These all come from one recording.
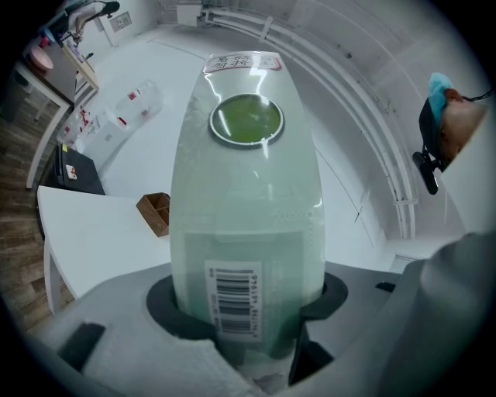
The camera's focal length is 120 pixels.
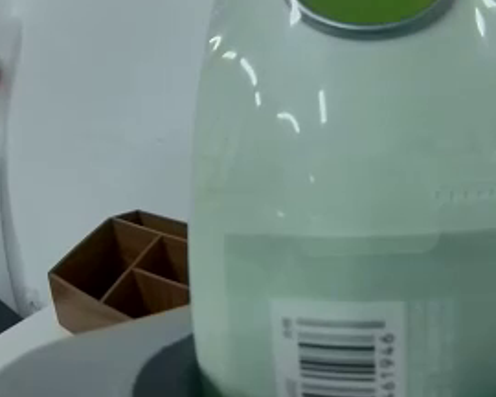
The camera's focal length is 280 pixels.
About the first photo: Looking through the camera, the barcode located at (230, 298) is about 5.1 cm away.
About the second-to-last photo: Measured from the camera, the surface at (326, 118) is 125.0 cm away.
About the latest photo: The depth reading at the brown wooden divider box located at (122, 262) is 40.7 cm.
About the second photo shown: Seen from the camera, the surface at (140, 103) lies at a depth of 69.3 cm.
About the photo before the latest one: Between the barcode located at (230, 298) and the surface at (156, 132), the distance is 126.4 cm.
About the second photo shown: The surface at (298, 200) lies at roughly 6.0 cm from the camera.
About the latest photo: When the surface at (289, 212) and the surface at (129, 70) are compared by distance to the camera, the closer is the surface at (289, 212).
